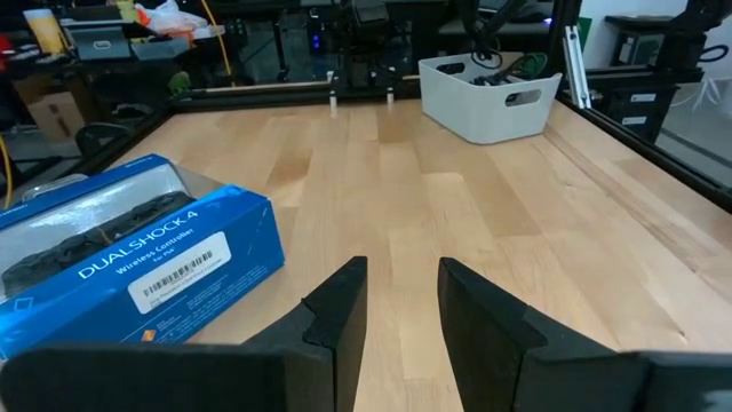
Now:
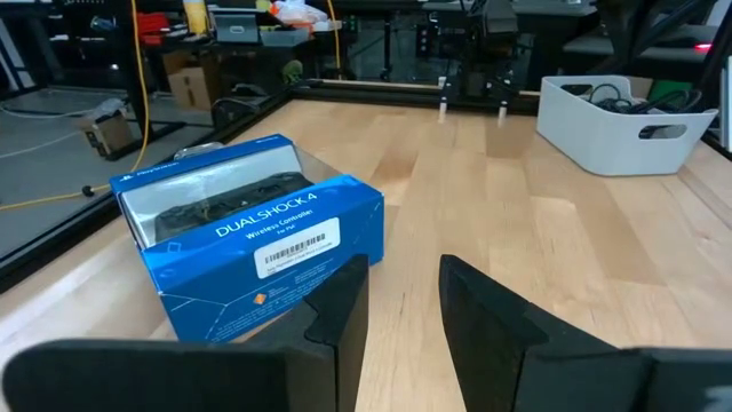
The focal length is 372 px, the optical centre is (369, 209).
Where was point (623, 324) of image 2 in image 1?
[510, 275]
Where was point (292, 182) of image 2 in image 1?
[172, 203]
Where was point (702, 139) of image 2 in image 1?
[558, 99]
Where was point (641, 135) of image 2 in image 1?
[507, 103]
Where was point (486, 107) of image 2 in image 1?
[375, 95]
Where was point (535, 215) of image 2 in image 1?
[428, 192]
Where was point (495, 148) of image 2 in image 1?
[387, 134]
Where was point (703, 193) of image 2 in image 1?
[564, 147]
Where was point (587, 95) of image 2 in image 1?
[461, 73]
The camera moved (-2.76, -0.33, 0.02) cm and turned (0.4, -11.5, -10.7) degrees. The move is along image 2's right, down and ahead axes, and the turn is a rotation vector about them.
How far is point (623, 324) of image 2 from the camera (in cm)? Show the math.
In image 1: (510, 275)
Lens distortion: small
Corrected for the turn = (510, 275) rotated by (-0.4, 11.5, 10.7) degrees = (586, 320)
Shift in x = 586 - 623 = -37 px
Pixels from centre = 586 - 369 = 217 px
Depth = (focal length × move right - pixels from centre × move ahead) / shift = (372 × (-2.76) - 217 × 0.02) / (-37) = (-1026.72 - 4.34) / (-37) = -1031.06 / (-37) = 27.9 cm
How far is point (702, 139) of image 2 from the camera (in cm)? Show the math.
In image 1: (558, 99)
Lens distortion: small
Corrected for the turn = (558, 99) rotated by (-0.4, 11.5, 10.7) degrees = (684, 136)
Shift in x = 684 - 702 = -18 px
Pixels from centre = 684 - 369 = 315 px
Depth = (focal length × move right - pixels from centre × move ahead) / shift = (372 × (-2.76) - 315 × 0.02) / (-18) = (-1026.72 - 6.3) / (-18) = -1033.02 / (-18) = 57.4 cm
